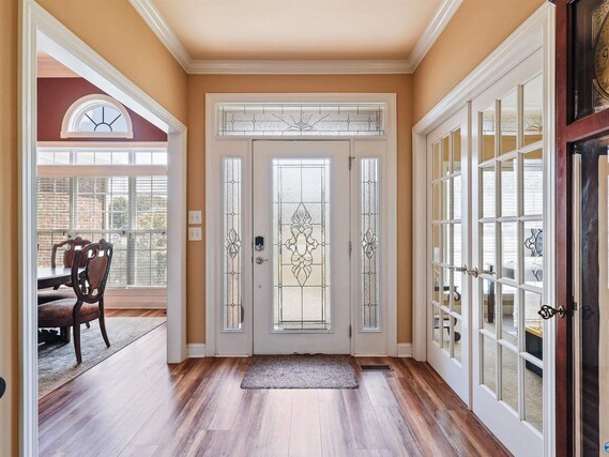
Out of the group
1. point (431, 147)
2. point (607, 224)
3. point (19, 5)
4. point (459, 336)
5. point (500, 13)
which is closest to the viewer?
point (607, 224)

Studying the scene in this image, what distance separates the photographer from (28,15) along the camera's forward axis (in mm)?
1532

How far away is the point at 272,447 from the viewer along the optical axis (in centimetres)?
204

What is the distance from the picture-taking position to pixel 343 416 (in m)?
2.37

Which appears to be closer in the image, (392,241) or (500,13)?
(500,13)

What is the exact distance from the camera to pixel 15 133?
59.1 inches

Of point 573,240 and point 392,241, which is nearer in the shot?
point 573,240

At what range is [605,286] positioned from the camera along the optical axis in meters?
1.23

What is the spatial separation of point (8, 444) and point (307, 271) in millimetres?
2428

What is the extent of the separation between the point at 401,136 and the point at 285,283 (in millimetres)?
1751

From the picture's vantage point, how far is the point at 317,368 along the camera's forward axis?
10.3 feet

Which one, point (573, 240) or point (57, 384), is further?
point (57, 384)

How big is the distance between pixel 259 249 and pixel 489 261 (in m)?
1.98

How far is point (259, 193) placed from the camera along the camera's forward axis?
351 centimetres

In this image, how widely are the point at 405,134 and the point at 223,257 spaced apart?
2.05m

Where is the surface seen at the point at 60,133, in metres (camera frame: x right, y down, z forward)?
(-3.45, -1.35, 5.33)

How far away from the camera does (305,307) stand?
355cm

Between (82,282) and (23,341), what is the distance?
2.15m

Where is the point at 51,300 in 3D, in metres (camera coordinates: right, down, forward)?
(-2.47, 0.70, 3.69)

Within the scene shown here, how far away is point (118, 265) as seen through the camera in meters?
5.66

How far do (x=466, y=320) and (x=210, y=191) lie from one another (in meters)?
2.38

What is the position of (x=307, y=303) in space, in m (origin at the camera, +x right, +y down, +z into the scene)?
(0.03, 0.71, 3.55)

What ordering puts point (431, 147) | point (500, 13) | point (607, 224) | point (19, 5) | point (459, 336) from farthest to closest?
point (431, 147), point (459, 336), point (500, 13), point (19, 5), point (607, 224)
